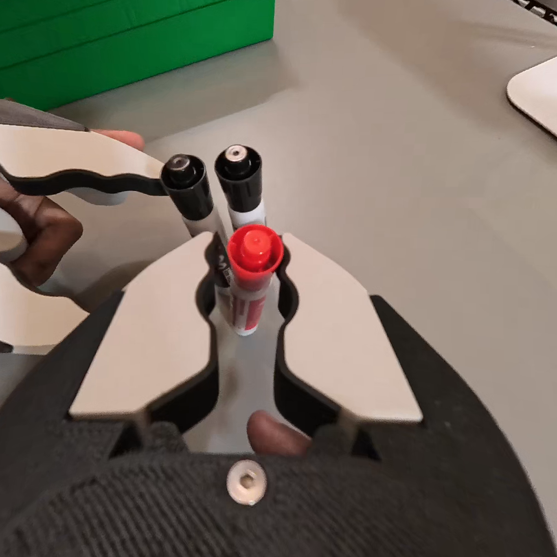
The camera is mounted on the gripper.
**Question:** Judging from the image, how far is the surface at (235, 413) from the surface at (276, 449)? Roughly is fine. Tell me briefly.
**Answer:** Estimated: 3 centimeters.

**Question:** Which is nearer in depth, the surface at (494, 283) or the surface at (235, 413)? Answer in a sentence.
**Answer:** Pretty sure it's the surface at (235, 413).

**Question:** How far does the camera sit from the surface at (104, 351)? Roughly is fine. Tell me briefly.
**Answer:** Depth: 7 centimeters.

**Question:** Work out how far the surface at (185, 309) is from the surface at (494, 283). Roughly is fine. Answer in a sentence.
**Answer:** The distance is about 21 centimeters.

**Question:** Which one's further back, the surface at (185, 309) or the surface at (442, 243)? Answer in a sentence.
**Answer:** My answer is the surface at (442, 243).

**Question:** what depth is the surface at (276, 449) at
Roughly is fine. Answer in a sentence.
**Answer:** The surface at (276, 449) sits about 19 centimeters away.

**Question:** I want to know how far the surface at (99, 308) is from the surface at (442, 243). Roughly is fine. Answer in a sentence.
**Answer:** The distance is about 22 centimeters.

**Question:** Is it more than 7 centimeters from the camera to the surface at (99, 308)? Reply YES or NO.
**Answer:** YES

